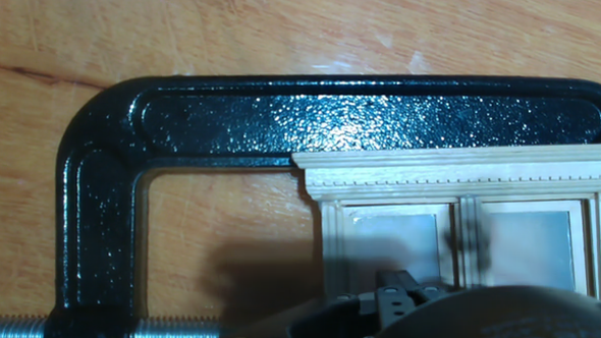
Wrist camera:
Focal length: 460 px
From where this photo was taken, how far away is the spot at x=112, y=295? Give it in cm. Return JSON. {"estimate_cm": 21.5}
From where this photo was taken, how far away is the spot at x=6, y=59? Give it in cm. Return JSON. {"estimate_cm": 23.4}
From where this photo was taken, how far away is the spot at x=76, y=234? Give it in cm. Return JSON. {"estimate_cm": 21.6}
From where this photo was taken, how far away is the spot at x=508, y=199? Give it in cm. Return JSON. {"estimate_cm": 21.5}
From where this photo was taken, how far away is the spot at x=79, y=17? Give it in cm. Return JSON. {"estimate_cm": 23.6}
